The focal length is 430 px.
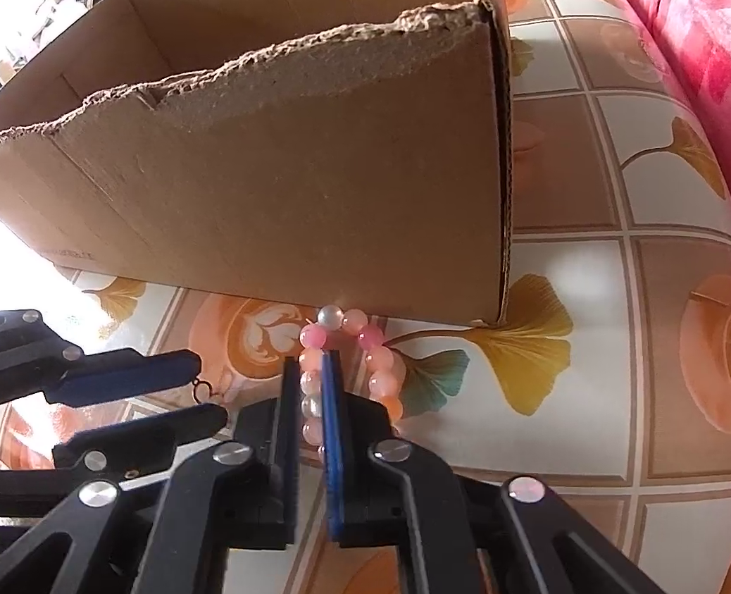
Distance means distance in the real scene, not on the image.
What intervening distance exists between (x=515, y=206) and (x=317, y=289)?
91mm

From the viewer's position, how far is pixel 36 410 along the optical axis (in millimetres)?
182

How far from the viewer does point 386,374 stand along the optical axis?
5.77 inches

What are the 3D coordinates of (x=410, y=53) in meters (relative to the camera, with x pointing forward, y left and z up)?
(0.067, -0.009, 0.042)

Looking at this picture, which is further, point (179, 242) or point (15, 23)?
point (15, 23)

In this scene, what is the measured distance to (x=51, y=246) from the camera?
0.213 meters

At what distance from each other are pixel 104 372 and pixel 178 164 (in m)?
0.078

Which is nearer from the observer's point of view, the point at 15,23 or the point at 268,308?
the point at 268,308

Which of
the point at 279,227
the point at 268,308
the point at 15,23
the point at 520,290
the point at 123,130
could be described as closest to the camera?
the point at 123,130

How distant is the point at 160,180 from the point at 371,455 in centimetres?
10.1

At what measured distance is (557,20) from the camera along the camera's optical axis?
242 millimetres

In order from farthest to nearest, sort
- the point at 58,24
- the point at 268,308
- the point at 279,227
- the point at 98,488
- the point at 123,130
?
1. the point at 58,24
2. the point at 268,308
3. the point at 279,227
4. the point at 123,130
5. the point at 98,488

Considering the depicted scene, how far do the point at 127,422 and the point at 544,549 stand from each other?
0.122m

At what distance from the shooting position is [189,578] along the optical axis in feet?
0.161

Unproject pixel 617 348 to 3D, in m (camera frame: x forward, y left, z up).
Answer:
(0.132, -0.088, -0.019)

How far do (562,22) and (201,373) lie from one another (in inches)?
12.39

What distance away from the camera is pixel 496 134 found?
0.080 metres

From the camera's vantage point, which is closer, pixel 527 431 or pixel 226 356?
pixel 527 431

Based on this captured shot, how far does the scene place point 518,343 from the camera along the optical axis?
0.146 m

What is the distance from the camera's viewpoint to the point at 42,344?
125 mm

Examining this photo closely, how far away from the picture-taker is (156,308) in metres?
0.199

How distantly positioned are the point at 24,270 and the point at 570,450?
0.358 m

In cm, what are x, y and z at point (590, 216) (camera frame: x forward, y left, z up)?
(16.1, -9.4, 3.1)
